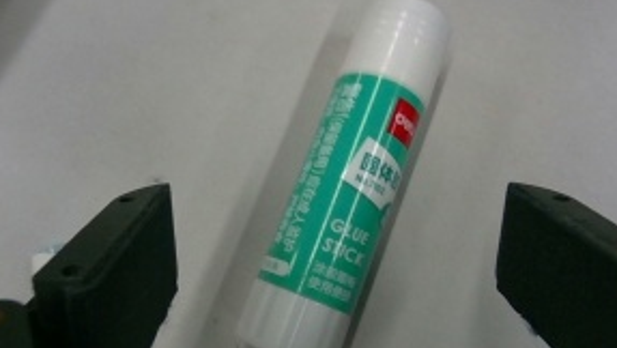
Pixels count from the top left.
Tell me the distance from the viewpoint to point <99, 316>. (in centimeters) The camera sees point <99, 316> at a depth of 6.4 centimeters.
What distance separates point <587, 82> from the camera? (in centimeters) Point <587, 82> appears at a camera distance of 14.8 centimeters.
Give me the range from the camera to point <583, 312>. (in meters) The z-distance from the camera to point <583, 312> is 0.075 meters.
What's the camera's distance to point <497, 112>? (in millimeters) The camera sees point <497, 112> at a depth of 144 millimeters.
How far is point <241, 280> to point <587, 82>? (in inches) The real-world distance between point <241, 280> and point <587, 82> is approximately 4.9 inches.
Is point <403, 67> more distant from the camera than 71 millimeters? yes
